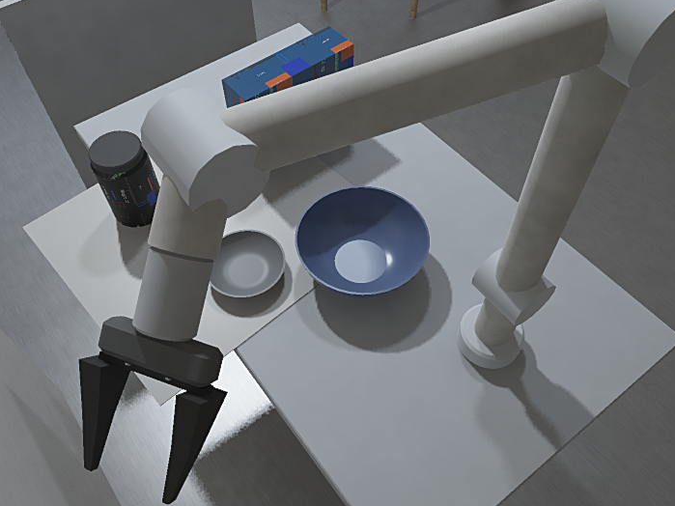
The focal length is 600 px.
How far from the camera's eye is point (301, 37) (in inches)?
48.25

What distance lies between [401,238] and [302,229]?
0.491ft

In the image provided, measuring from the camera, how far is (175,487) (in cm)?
41.8

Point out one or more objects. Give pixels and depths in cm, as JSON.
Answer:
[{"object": "bowl", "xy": [362, 241], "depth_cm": 92.5}, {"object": "jar", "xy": [126, 177], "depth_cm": 85.0}]

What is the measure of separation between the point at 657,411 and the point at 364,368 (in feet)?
3.72

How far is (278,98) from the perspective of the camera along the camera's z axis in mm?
403

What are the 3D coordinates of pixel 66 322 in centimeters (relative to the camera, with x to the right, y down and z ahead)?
(-78.6, 20.0, 173.3)

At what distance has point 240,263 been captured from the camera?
2.962ft

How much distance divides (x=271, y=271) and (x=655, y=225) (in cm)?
151.6

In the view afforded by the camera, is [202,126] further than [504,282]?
No

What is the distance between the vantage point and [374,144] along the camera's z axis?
3.451ft

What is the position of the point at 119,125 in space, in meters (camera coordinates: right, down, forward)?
(-0.393, -0.231, 1.082)

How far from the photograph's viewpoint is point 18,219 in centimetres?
194.8

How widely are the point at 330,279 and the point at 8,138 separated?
5.913 ft

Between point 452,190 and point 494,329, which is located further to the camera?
point 452,190

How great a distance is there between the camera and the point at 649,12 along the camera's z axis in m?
0.38

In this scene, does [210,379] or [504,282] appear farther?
[504,282]

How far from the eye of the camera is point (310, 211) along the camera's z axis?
0.89 meters
